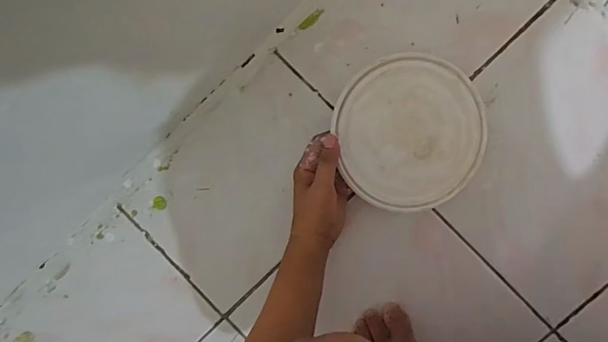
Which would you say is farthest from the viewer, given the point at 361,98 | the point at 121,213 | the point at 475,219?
the point at 121,213

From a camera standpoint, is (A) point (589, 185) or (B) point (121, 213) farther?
(B) point (121, 213)

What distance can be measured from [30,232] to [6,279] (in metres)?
0.102

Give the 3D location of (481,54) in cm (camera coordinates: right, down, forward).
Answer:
(21.6, -14.2, 50.9)

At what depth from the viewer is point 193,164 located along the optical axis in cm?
56.0

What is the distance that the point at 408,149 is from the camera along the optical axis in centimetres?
49.0

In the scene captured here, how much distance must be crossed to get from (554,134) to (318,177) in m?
0.294

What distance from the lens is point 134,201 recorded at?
58.1cm

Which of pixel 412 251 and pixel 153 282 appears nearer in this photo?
pixel 412 251

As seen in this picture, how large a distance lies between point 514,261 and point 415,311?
138mm

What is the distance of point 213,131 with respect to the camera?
0.552 metres

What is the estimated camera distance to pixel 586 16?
1.619 feet

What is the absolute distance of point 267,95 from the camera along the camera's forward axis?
1.766 ft

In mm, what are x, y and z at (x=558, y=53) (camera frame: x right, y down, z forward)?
(302, -140, 498)

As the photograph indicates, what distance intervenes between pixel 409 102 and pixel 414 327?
28.2 cm

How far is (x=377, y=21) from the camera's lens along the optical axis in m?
0.522

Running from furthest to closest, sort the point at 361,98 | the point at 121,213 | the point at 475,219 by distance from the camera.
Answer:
1. the point at 121,213
2. the point at 475,219
3. the point at 361,98

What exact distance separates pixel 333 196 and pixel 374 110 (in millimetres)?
109

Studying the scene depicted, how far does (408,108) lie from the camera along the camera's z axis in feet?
1.588

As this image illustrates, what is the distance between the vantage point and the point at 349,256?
0.544 m

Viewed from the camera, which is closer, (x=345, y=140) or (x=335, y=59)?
(x=345, y=140)

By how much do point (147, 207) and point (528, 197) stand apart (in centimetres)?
49.8

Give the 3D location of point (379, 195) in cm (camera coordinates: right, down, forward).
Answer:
(8.8, 2.9, 49.1)
